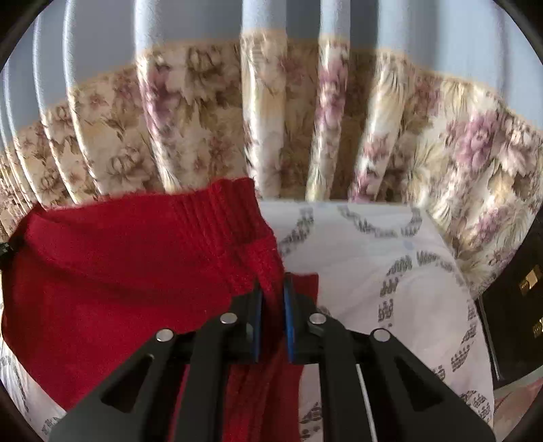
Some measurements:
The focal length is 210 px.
Report the depth value at the surface at (368, 129). Roughly is fine. Spell it out.

Thirty-two centimetres.

The surface at (153, 290) is how far from the surface at (346, 229)? Roughly is fine. Spell it out.

Twenty-four centimetres.

quick check: the surface at (430, 246) or the surface at (349, 197) closer to cam?

The surface at (430, 246).

The surface at (329, 282) nearer to the lens than the surface at (365, 67)?

Yes.

